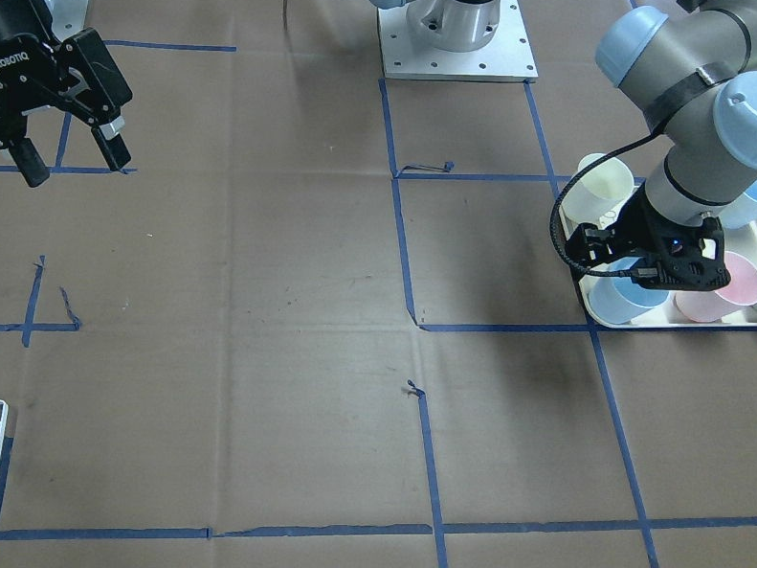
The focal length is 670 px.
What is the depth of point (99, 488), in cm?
75.1
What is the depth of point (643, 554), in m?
0.744
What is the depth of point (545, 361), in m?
0.852
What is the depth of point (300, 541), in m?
0.734
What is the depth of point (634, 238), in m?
0.724
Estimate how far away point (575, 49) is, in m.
1.134
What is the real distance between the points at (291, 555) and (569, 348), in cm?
43.7
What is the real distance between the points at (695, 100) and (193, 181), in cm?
61.6
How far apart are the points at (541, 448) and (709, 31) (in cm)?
48.8
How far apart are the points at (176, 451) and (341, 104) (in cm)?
57.1
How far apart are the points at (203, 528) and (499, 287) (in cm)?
48.5
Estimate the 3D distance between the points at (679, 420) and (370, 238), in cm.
44.3
